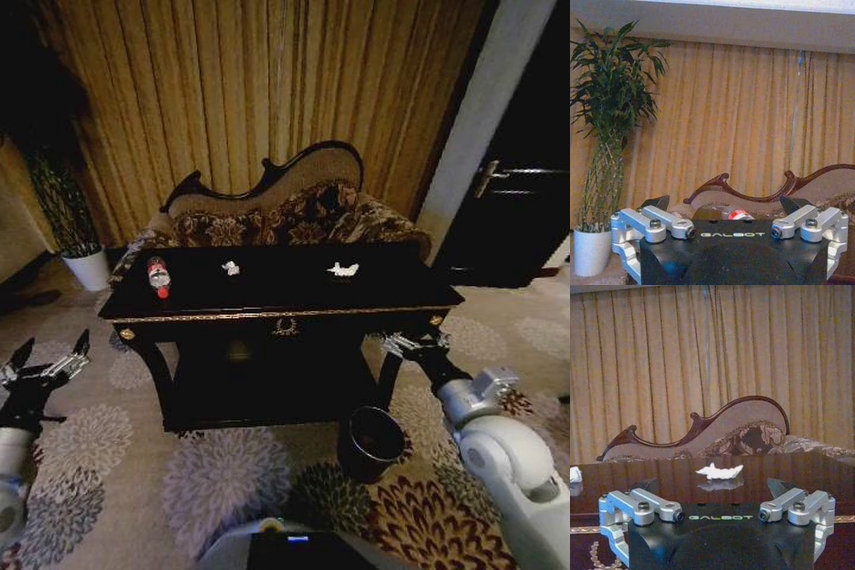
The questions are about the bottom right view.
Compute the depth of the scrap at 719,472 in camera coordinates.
585 mm
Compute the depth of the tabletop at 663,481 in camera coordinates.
596 mm
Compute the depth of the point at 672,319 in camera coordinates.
2468 mm
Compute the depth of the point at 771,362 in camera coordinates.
2543 mm
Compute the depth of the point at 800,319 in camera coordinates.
2517 mm
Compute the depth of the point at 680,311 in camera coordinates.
2466 mm
